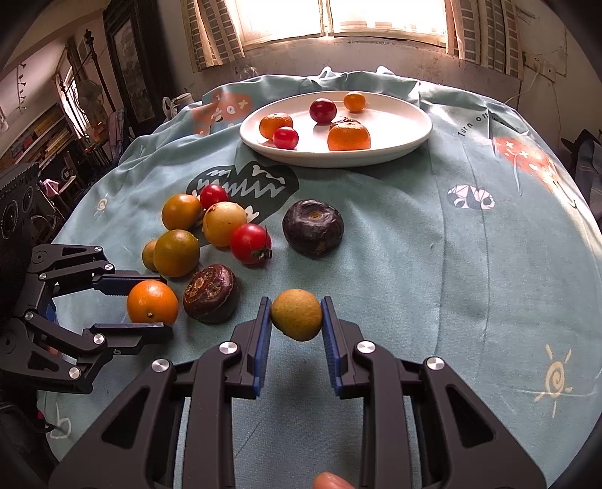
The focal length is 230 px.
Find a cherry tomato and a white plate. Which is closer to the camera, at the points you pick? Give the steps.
Cherry tomato: at (249, 242), depth ≈ 15.9 cm
White plate: at (398, 126), depth ≈ 27.5 cm
Depths: 15.9 < 27.5
Closer: cherry tomato
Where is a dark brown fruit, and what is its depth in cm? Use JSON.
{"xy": [212, 294], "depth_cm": 13.5}
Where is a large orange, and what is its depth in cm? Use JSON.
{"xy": [151, 301], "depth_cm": 12.6}
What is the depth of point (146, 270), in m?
0.187
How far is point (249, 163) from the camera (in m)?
0.239
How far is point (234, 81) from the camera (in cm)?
108.4
